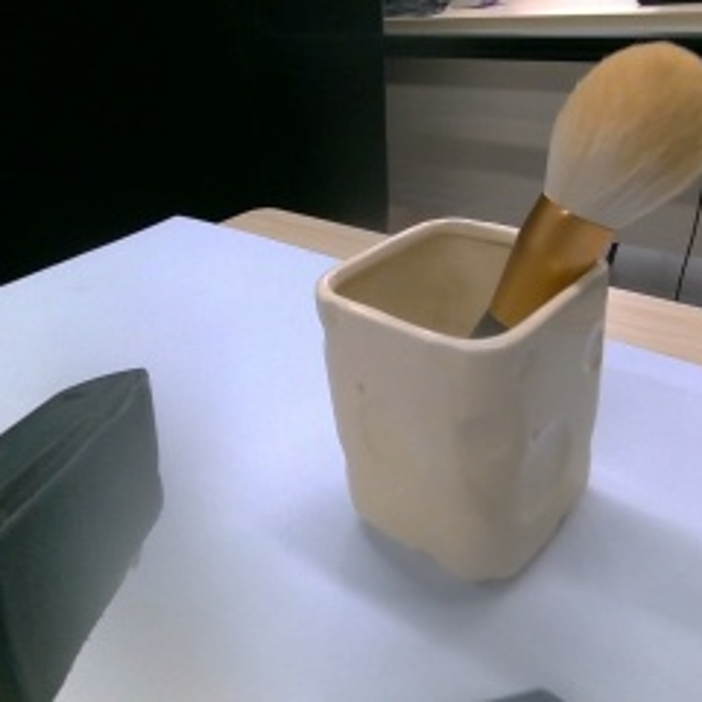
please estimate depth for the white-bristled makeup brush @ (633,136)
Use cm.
I'd say 17.4cm.
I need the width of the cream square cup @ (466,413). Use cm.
Close to 9.5cm.
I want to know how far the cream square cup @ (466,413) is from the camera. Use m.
0.188m.
